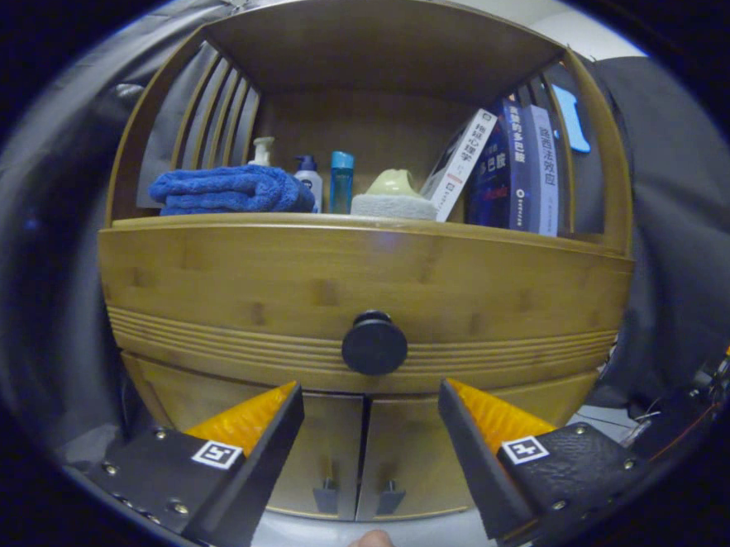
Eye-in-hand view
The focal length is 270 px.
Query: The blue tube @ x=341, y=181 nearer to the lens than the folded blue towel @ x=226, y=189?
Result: No.
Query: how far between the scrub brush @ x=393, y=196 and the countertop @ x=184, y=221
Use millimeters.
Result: Around 172mm, point to point.
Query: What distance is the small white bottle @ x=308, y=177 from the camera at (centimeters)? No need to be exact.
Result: The depth is 44cm.
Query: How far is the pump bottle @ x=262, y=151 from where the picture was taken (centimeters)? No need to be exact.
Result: The depth is 43cm.
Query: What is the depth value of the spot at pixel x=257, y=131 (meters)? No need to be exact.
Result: I'd say 0.49m.
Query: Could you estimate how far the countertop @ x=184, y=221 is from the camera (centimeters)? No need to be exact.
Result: Close to 18cm.
